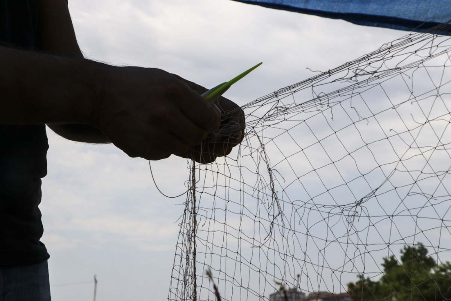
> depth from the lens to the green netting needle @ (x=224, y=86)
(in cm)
67.9 centimetres
